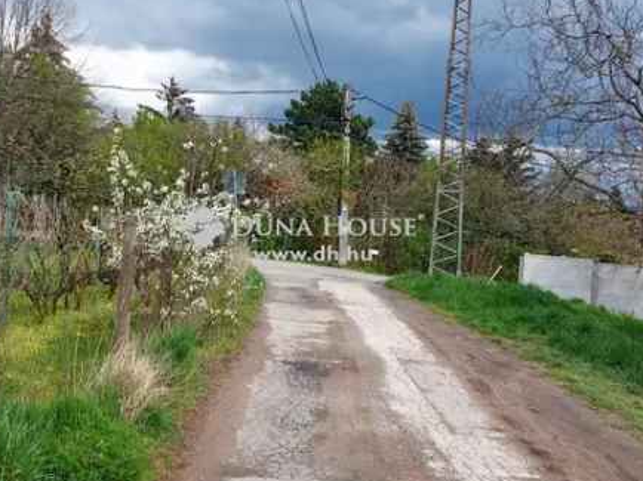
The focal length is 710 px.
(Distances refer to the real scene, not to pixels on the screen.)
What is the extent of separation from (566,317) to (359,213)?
18145mm

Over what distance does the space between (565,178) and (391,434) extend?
7481 millimetres

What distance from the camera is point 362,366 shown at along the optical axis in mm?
8112

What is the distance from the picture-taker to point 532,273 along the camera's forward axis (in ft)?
65.5

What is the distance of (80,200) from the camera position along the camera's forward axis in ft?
58.0

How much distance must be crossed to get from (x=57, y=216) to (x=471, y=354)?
19.0ft

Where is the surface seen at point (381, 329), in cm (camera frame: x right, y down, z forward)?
(91, 136, 1094)

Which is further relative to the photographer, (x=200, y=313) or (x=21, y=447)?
(x=200, y=313)

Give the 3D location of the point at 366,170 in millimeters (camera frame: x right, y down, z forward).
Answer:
(1995, -3103, 31711)

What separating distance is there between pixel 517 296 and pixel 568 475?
30.8 feet

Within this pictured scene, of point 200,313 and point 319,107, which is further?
point 319,107

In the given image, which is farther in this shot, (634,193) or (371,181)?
(371,181)

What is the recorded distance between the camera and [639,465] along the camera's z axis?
216 inches

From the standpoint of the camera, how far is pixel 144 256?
795 cm

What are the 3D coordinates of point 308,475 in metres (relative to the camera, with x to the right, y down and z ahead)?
(-0.08, 1.53, 4.65)

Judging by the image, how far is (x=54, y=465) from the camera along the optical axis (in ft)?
12.2

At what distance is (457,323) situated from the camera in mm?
12664

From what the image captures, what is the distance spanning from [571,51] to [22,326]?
886 cm

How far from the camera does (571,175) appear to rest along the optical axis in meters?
11.5

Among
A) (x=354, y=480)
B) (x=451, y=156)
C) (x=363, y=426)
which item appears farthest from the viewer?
(x=451, y=156)

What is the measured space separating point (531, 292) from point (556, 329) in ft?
10.9

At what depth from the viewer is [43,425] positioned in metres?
4.06

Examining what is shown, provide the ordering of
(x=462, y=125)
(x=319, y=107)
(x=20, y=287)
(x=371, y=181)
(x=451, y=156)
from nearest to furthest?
(x=20, y=287), (x=462, y=125), (x=451, y=156), (x=371, y=181), (x=319, y=107)
